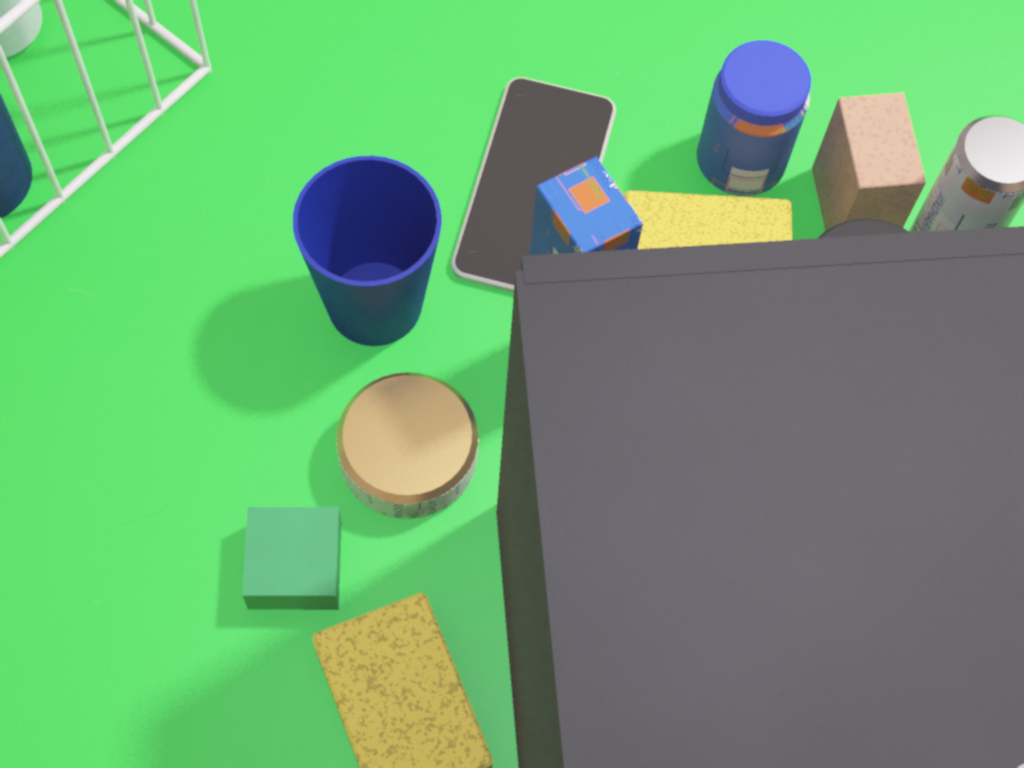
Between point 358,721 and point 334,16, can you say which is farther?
point 334,16

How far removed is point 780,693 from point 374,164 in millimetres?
457

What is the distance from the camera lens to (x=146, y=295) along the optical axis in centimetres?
105.5

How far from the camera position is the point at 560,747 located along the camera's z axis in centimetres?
64.0

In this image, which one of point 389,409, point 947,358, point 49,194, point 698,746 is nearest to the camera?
point 698,746

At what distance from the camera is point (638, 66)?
1.138m

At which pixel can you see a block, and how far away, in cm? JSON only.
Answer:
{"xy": [292, 558], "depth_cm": 95.7}

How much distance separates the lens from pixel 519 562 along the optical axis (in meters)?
0.814

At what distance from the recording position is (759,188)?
1086 millimetres

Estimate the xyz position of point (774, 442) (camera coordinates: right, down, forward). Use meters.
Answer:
(0.109, 0.024, 0.687)

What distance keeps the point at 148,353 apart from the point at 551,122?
0.307 meters

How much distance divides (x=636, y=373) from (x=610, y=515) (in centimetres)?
6.5

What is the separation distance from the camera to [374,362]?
1041 mm

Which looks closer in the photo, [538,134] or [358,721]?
[358,721]

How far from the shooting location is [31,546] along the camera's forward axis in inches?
38.78

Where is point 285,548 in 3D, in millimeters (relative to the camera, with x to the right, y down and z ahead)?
(-132, 96, 960)

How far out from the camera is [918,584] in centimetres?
66.4

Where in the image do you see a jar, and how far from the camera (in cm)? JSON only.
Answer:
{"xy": [753, 117], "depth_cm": 101.3}

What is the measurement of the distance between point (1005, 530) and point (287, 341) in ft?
1.682
